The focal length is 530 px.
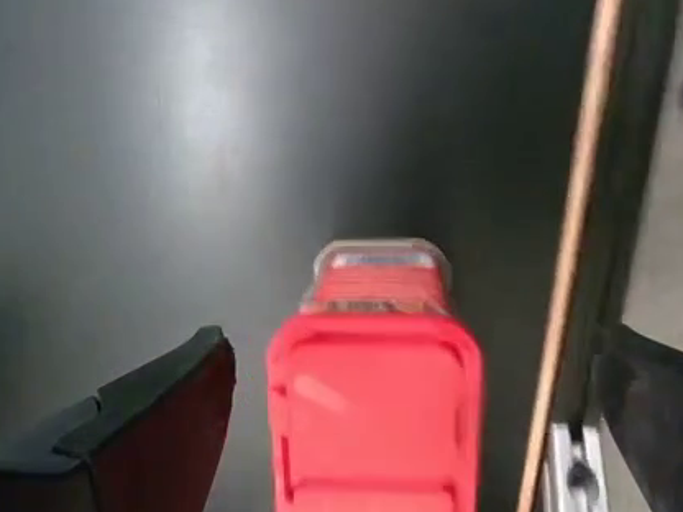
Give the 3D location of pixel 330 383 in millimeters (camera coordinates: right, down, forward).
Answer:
(-2, 30, 125)

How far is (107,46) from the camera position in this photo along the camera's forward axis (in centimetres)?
18.2

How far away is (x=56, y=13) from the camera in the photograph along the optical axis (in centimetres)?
18.1

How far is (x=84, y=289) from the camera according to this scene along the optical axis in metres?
0.210

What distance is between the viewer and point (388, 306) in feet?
0.442

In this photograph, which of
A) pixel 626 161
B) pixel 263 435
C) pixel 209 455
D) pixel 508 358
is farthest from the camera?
pixel 263 435

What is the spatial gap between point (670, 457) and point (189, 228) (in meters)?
0.164

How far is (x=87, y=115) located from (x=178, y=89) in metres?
0.035

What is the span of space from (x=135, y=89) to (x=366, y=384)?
0.131 metres

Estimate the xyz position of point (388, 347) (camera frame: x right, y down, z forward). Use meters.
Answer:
(0.011, 0.021, 0.122)

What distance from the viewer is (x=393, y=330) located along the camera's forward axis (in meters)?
0.123

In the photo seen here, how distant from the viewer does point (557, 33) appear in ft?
0.542

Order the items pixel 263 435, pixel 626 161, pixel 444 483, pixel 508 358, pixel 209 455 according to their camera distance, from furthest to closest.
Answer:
pixel 263 435
pixel 508 358
pixel 626 161
pixel 444 483
pixel 209 455

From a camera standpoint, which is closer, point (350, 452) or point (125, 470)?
point (125, 470)

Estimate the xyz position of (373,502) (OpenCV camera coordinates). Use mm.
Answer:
(8, 60, 128)

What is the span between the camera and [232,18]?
0.572 ft

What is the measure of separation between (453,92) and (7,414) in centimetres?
22.4

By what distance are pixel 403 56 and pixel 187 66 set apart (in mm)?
72

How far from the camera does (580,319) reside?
19.0 cm

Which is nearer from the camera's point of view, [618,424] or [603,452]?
[618,424]

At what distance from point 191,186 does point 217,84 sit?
3.7 cm

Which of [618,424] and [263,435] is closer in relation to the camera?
[618,424]

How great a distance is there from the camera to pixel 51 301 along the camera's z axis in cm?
21.3
